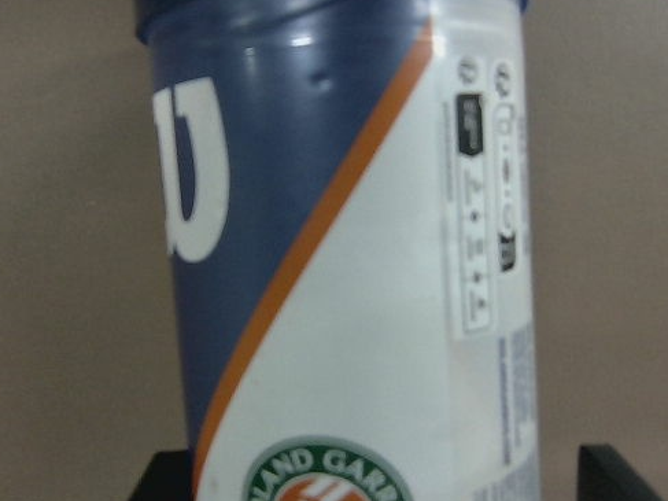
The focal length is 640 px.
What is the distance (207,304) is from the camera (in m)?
0.101

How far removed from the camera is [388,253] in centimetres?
9.5

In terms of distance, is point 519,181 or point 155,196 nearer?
point 519,181

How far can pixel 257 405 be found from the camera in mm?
99

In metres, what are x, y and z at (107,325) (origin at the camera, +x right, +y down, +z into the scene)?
(-0.058, 0.019, 0.163)

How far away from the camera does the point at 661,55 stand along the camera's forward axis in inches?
7.32

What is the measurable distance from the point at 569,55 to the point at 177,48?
4.98 inches

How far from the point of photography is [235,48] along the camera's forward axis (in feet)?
0.298

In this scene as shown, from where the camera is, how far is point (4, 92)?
0.153 metres

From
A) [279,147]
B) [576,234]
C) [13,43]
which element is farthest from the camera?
[576,234]

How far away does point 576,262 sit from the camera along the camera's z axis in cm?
18.7

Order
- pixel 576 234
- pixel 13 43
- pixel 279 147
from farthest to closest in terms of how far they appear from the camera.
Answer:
pixel 576 234
pixel 13 43
pixel 279 147

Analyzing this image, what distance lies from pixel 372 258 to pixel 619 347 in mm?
129

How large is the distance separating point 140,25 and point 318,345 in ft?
0.192

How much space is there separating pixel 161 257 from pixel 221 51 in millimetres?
83

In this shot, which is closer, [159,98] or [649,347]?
[159,98]

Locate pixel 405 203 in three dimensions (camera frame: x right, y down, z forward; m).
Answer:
(0.011, -0.007, 0.095)

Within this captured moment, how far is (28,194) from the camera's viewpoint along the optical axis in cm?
15.6

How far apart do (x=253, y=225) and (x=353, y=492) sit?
4.4 cm

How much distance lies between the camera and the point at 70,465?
165 millimetres

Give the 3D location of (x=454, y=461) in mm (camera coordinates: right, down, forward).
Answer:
(19, 34, 102)

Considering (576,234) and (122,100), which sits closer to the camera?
(122,100)

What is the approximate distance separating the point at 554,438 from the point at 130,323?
0.416ft
